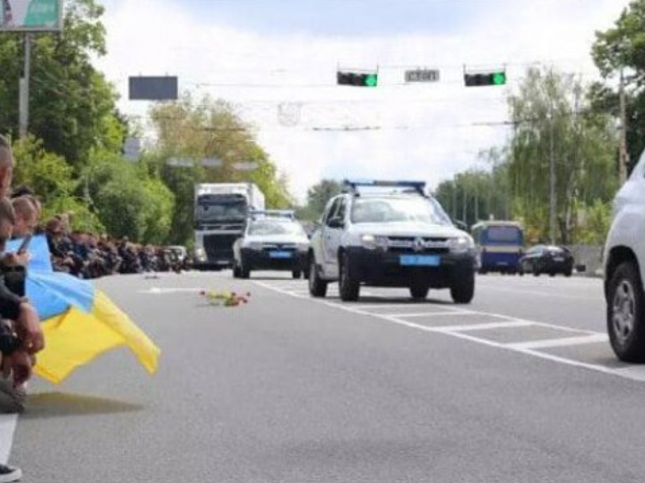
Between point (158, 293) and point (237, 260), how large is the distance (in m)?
15.0

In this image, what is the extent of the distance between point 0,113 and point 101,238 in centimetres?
2628

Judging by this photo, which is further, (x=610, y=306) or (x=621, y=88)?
(x=621, y=88)

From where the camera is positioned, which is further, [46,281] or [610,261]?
[610,261]

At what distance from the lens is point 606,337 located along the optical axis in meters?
15.4

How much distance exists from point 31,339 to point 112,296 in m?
21.1

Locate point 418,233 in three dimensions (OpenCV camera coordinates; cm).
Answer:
(136, -11, 2263)

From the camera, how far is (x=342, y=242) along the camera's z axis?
76.3 ft

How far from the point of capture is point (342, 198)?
25117mm

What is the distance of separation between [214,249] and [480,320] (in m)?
49.6

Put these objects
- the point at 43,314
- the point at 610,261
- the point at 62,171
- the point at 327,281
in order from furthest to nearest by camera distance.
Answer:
1. the point at 62,171
2. the point at 327,281
3. the point at 610,261
4. the point at 43,314

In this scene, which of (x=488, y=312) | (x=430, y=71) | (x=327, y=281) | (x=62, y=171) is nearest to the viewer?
(x=488, y=312)

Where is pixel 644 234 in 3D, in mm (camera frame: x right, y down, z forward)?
(2384, -50, 11885)

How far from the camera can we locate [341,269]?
23.6 meters

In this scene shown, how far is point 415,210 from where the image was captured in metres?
24.1

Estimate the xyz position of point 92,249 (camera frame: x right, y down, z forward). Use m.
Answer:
(-6.43, 0.23, 44.10)

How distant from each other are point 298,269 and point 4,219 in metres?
34.9

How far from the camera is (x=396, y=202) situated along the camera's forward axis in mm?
24230

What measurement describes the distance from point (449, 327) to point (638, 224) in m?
5.31

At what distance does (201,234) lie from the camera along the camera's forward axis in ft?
222

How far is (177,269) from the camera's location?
70.5 metres

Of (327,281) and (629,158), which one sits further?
(629,158)

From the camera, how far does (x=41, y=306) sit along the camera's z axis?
955 cm
